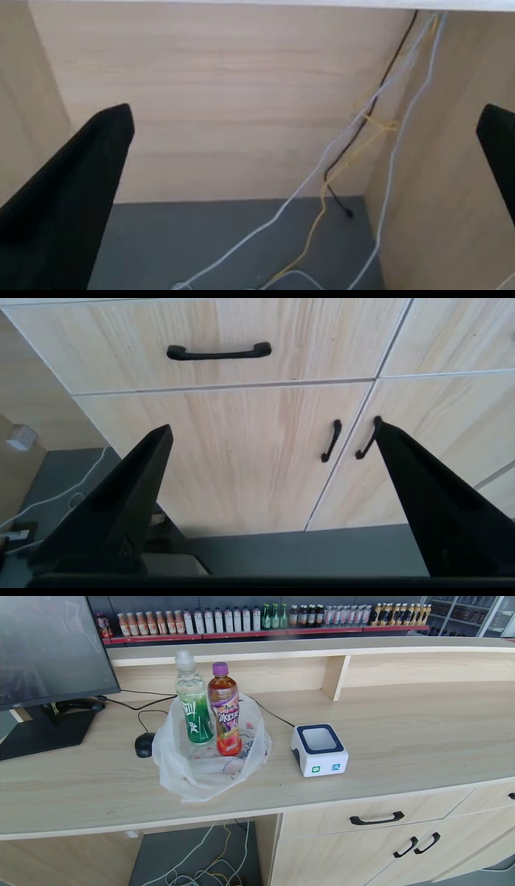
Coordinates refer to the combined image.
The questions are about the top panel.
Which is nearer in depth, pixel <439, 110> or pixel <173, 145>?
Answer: pixel <439, 110>
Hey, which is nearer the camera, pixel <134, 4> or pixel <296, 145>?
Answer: pixel <134, 4>
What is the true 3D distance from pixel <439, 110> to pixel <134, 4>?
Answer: around 25.9 in
